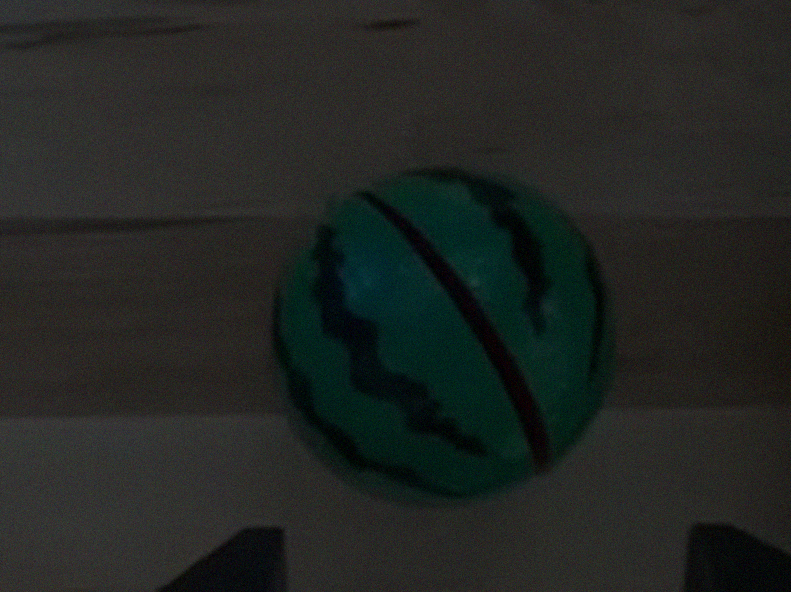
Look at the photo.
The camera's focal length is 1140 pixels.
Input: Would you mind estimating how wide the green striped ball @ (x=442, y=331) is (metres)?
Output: 0.057 m
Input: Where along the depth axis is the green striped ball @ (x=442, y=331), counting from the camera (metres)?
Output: 0.179 m.
